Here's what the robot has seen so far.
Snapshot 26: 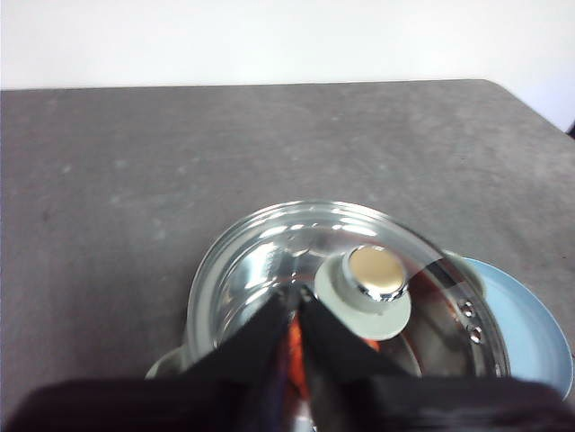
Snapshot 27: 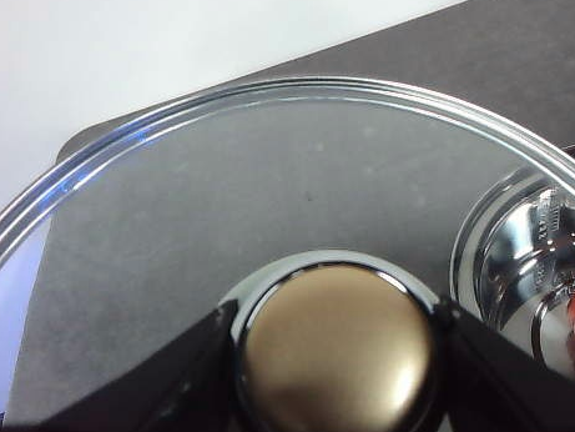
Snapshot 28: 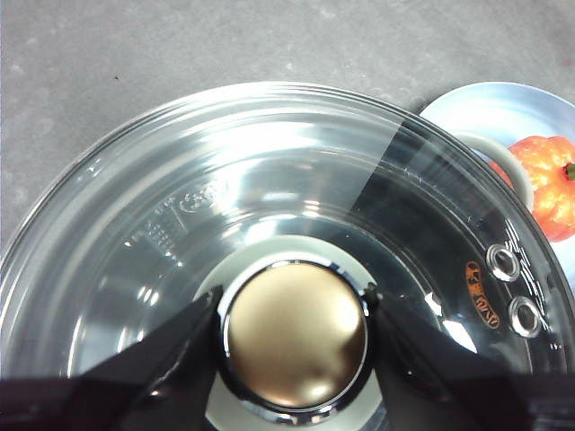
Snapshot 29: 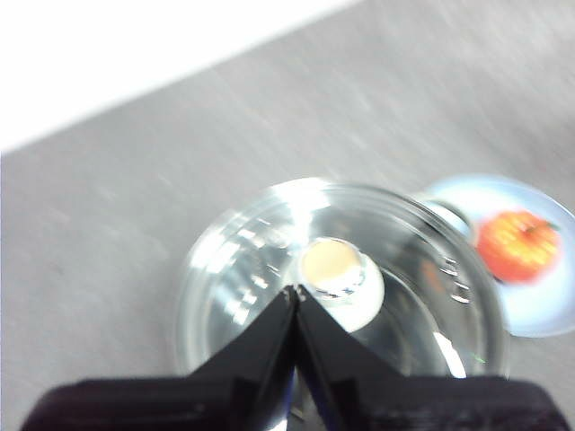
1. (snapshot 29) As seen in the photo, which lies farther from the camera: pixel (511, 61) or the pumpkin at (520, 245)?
It would be pixel (511, 61).
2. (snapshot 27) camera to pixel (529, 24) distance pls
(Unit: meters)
Close to 0.74 m.
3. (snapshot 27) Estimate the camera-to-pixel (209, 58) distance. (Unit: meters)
I'd estimate 0.81 m.
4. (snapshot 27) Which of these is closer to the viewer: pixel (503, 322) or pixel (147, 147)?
Pixel (147, 147), I think.
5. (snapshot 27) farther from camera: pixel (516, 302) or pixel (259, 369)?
Pixel (516, 302) is further.
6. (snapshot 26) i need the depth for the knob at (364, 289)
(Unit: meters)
I'd estimate 0.25 m.
